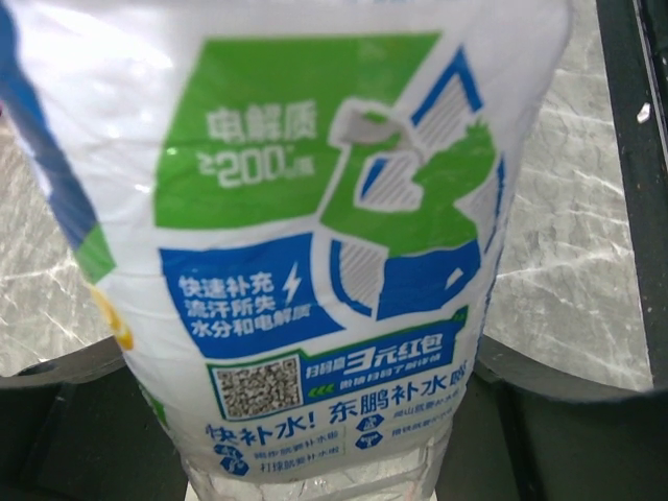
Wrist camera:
Q: Tell me the distance from the viewpoint to the surface at (118, 300). In cm, please. Reply in plain English.
A: The surface at (118, 300) lies at roughly 5.6 centimetres from the camera.
Q: Tell me the distance from the viewpoint to the surface at (507, 247). In cm, please. Reply in plain English.
A: The surface at (507, 247) lies at roughly 26.2 centimetres from the camera.
Q: Tell me the distance from the viewpoint to the surface at (612, 301). In cm, please. Reply in plain English.
A: The surface at (612, 301) lies at roughly 23.4 centimetres from the camera.
Q: Tell me the distance from the viewpoint to the surface at (430, 204). In cm, please. Reply in plain English.
A: The surface at (430, 204) lies at roughly 5.5 centimetres from the camera.
